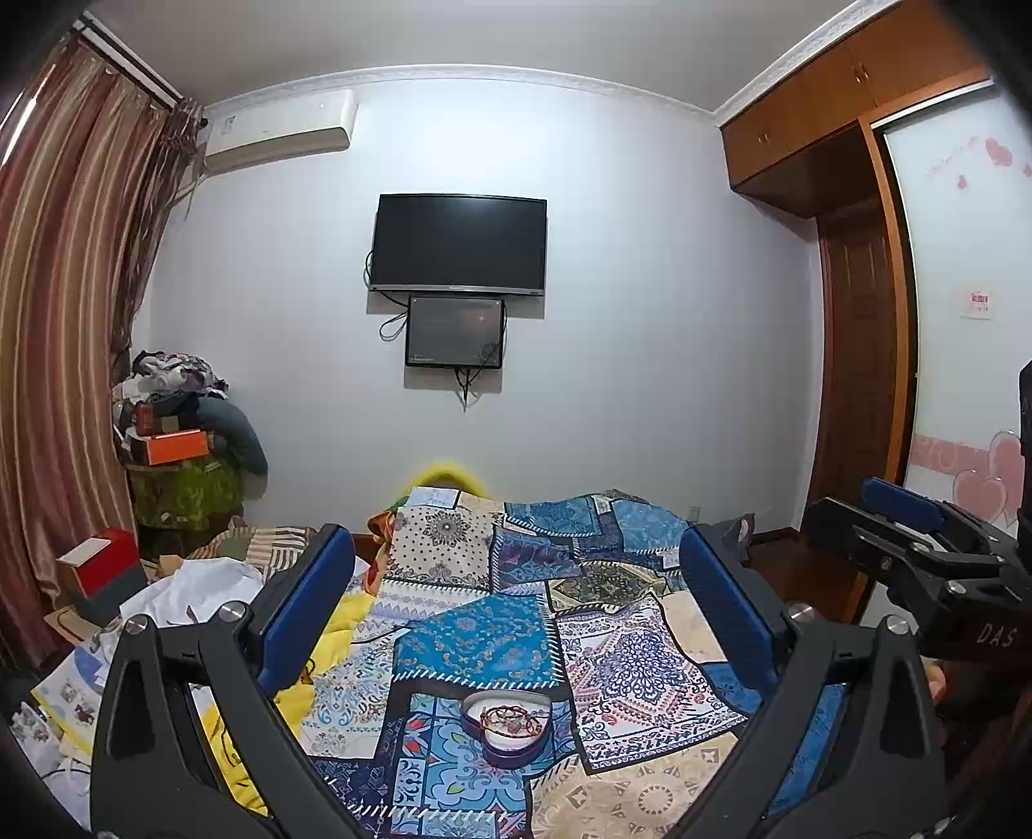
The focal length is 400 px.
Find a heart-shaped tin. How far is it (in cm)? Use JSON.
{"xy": [510, 727], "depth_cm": 32.0}
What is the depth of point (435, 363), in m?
1.565
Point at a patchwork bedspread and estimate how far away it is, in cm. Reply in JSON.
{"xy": [478, 639], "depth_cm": 49.4}
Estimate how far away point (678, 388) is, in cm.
178.9
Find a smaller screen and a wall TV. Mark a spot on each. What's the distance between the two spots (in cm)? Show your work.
Smaller screen: at (455, 331), depth ≈ 155.8 cm
Wall TV: at (460, 244), depth ≈ 152.1 cm
Gap in the image plane ≈ 37.0 cm
Depth gap = 155.8 - 152.1 = 3.7 cm
Total distance = √(gap in the image plane² + depth gap²) = √(37.0² + 3.7²) = 37.2 cm
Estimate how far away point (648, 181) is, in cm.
164.9
